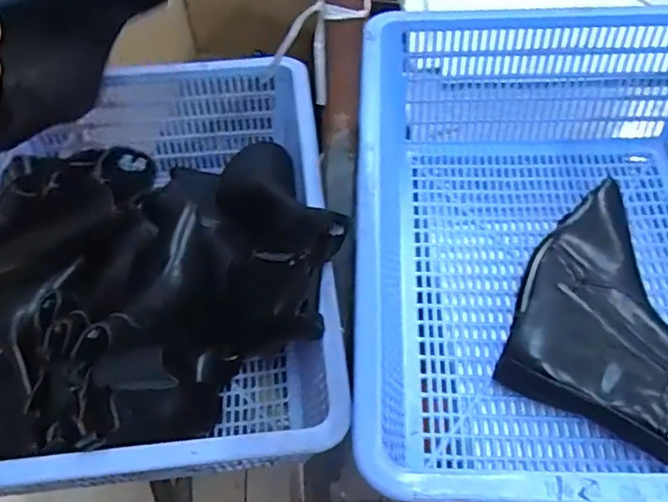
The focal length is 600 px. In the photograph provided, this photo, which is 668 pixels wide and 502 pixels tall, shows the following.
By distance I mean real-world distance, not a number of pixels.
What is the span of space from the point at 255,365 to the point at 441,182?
0.28 metres

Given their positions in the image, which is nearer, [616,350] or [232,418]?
[616,350]

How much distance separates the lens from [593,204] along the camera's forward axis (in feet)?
1.85

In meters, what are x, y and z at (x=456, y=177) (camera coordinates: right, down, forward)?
(0.136, -0.079, 0.672)

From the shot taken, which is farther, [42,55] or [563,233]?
[563,233]

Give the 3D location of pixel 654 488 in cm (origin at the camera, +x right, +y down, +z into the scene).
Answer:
(17.9, 13.2, 32.5)

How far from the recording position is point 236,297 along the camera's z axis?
608 millimetres

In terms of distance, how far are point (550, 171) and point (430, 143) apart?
5.40 inches

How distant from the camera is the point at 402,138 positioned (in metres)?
0.69

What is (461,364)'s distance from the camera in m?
0.54

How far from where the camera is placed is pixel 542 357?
1.687ft

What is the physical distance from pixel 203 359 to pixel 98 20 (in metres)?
0.33

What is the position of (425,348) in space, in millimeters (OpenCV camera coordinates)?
(84, 90, 544)

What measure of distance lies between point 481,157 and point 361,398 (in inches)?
15.95

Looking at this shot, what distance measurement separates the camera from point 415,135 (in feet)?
2.30

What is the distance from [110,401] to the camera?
17.31 inches

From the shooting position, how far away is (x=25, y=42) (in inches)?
19.42

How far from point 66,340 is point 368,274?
243 mm

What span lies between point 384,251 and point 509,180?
7.01 inches

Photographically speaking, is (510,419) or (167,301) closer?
(510,419)

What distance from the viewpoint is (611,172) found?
665mm
